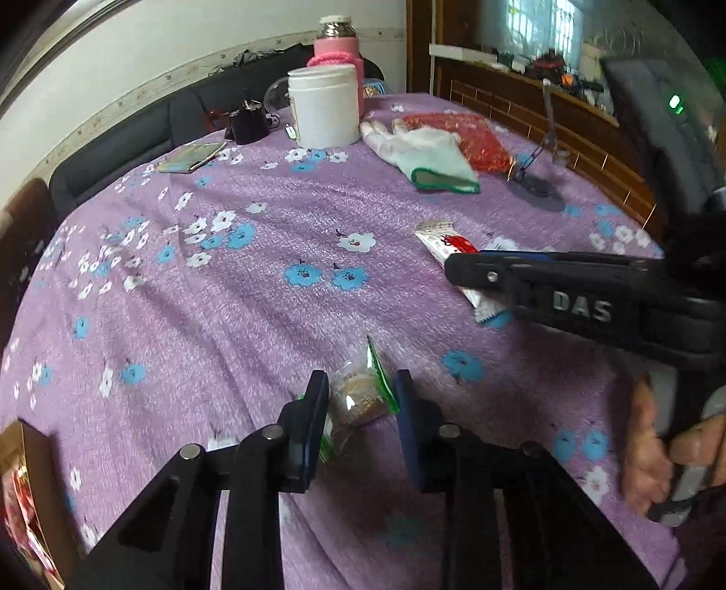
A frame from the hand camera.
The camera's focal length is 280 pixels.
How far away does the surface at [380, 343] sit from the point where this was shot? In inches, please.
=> The camera is 6.1 in from the surface at [380, 343].
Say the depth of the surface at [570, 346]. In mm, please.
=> I'd estimate 145 mm.
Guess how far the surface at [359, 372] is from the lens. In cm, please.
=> The surface at [359, 372] sits about 14.0 cm away.
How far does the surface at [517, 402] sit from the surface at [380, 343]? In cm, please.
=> About 8.6 cm apart.
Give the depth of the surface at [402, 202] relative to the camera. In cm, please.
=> About 22.3 cm.
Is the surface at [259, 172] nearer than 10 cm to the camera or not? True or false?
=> false
